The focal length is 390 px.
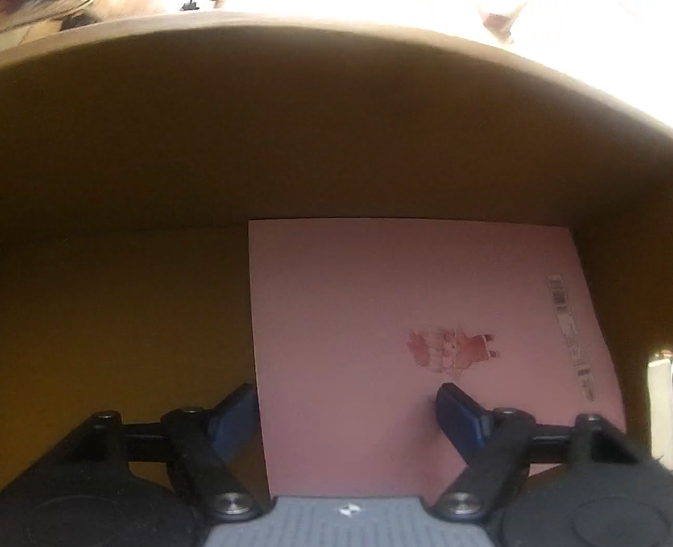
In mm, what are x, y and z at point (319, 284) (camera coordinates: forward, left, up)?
(161, 7, -5)

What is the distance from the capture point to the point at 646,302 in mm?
151

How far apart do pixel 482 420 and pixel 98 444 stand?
0.109 meters

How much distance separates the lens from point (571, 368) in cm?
16.6

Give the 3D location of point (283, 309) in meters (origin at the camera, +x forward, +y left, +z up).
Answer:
(0.156, 0.022, -0.015)

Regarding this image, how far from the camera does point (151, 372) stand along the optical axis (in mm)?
140

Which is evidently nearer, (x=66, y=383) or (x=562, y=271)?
(x=66, y=383)

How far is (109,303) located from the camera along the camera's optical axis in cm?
14.4

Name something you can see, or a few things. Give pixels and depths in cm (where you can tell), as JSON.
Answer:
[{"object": "handle cut-out", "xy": [664, 403]}, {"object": "pink book", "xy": [397, 320], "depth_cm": 16.1}, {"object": "open cardboard box", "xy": [293, 118]}]

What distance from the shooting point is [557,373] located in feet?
0.539

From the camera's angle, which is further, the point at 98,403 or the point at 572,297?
the point at 572,297

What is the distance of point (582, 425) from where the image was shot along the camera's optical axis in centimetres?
7.9

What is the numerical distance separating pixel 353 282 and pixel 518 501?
0.119m

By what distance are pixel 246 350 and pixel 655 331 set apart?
203mm

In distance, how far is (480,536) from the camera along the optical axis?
47 mm

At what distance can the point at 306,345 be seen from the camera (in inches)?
6.00

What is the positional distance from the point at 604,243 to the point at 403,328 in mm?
128
